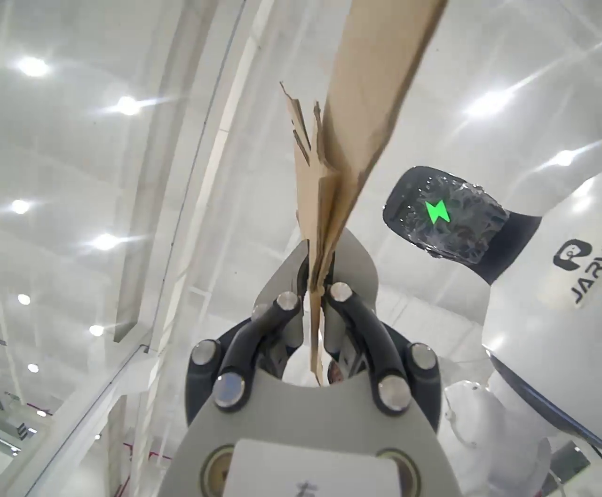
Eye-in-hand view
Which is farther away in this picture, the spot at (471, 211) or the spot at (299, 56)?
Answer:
The spot at (299, 56)
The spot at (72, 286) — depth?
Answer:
Around 3.28 m
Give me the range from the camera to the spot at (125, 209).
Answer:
Around 3.15 m
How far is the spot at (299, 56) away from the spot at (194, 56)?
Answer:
Around 1.40 m
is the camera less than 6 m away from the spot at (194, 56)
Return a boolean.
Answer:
True
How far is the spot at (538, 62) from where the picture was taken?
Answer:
Around 2.41 m
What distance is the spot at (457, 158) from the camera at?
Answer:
Around 3.02 m
